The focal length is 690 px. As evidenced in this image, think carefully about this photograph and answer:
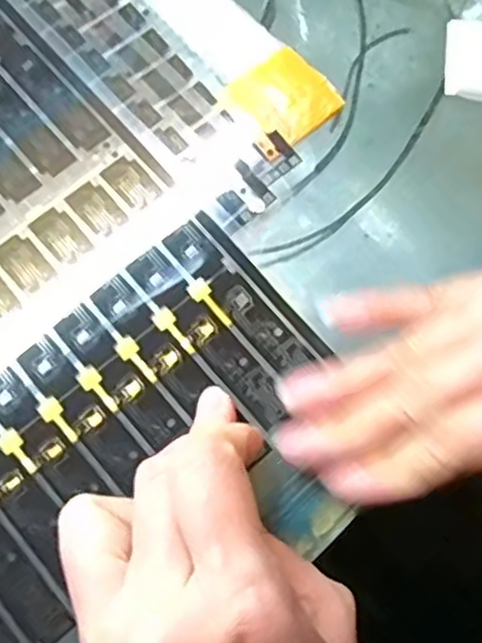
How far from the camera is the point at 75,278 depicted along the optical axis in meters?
0.257

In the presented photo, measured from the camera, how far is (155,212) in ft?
0.867

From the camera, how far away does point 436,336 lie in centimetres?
22.2

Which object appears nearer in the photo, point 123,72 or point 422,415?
point 422,415

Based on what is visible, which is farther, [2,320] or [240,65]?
[240,65]

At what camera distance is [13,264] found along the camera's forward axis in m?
0.261

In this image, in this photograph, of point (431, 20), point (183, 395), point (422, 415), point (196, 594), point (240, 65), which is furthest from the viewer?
point (431, 20)

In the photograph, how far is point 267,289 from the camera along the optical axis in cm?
25.4

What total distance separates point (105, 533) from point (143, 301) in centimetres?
8.8

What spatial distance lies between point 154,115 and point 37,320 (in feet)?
0.304

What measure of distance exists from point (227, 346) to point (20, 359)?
0.237ft

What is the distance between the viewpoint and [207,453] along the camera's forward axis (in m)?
0.184

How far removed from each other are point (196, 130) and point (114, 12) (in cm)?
6.8

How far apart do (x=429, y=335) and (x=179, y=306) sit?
3.56 inches

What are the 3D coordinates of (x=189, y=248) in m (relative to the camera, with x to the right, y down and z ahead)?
(-0.019, -0.027, 0.259)

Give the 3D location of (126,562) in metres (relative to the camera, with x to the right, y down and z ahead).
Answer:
(-0.031, 0.066, 0.193)

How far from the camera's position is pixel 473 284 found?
0.753 ft

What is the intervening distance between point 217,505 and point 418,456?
2.79 inches

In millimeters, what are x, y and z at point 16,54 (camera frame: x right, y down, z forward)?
(-91, -109, 291)

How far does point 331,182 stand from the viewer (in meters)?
0.456

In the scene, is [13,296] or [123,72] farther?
[123,72]

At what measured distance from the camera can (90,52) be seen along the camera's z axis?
289 millimetres

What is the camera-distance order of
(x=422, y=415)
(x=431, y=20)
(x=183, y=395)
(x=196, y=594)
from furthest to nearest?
(x=431, y=20)
(x=183, y=395)
(x=422, y=415)
(x=196, y=594)
